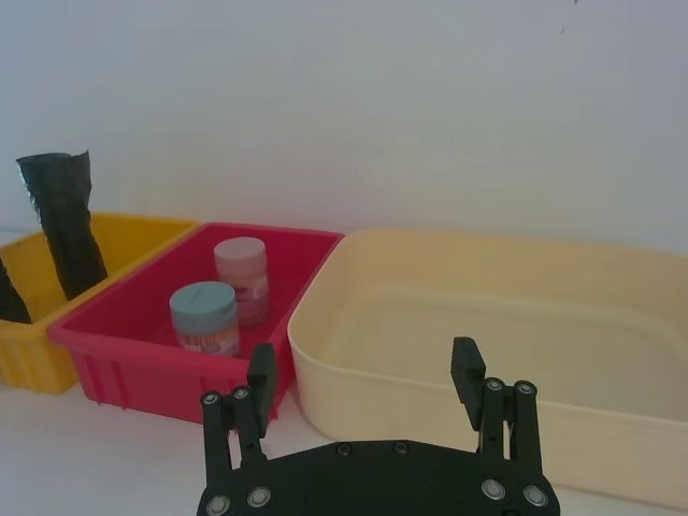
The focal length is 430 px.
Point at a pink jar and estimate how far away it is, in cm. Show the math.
Pixel: (240, 257)
Opposite edges: (238, 237), (247, 325)
Size in the image = sqrt((247 - 238)^2 + (325 - 237)^2) = 88 px
Actual size ≈ 8.9 cm
Depth = focal length * actual size / size in the image = 430 * 8.9 / 88 = 43.5 cm
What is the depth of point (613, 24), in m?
0.401
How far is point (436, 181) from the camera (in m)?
0.497
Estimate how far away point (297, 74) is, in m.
0.485
